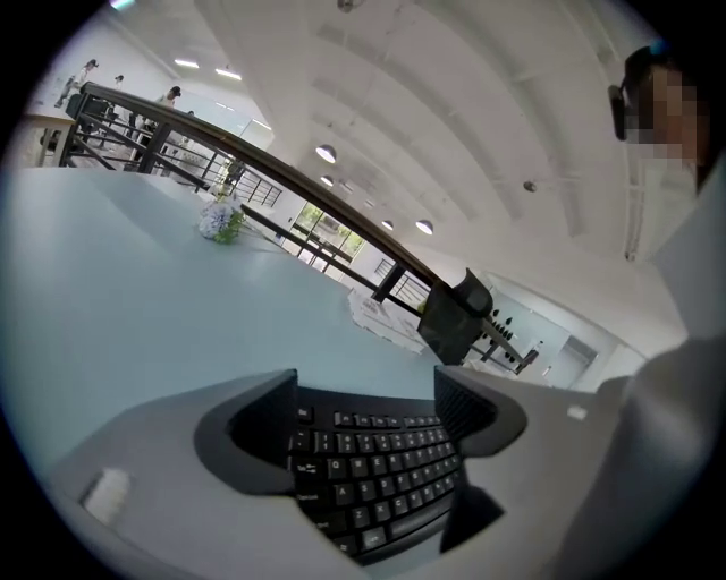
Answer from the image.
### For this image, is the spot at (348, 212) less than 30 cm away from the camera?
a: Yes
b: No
b: No

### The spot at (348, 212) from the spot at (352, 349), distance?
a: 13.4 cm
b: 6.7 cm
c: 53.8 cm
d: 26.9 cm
c: 53.8 cm

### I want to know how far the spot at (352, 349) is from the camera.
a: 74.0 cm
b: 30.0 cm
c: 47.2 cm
b: 30.0 cm

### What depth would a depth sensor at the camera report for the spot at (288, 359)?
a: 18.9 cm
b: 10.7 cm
a: 18.9 cm

